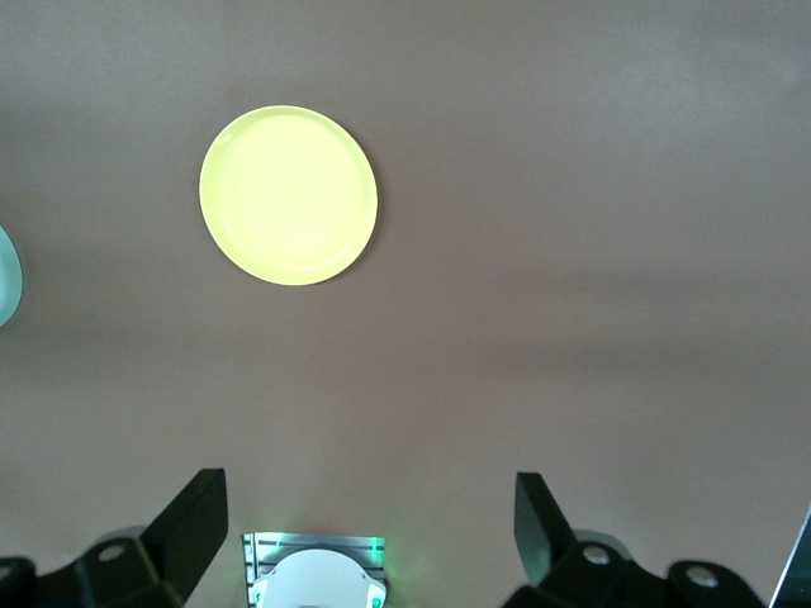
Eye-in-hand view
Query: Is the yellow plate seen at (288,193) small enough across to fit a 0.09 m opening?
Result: No
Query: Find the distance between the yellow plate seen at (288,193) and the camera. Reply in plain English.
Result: From the lens, the yellow plate seen at (288,193) is about 525 mm away.
